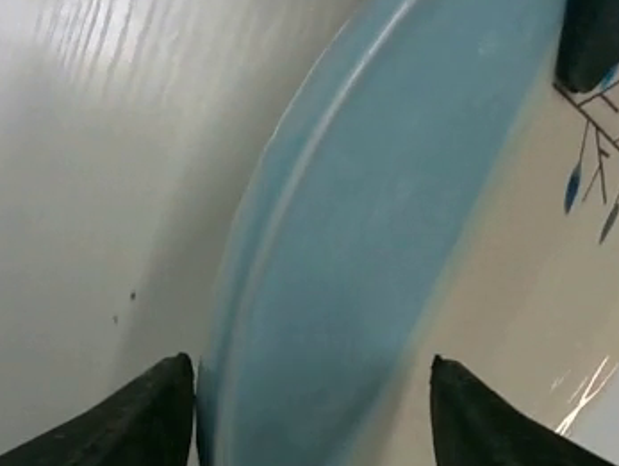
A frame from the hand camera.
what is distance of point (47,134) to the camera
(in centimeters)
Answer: Approximately 20.5 cm.
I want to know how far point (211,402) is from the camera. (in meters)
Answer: Point (211,402) sits about 0.122 m away.
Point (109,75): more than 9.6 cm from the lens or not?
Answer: yep
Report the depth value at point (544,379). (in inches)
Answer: Estimated at 10.2 in.
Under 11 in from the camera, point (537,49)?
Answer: yep
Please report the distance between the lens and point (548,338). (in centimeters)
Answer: That's 25.2 cm.
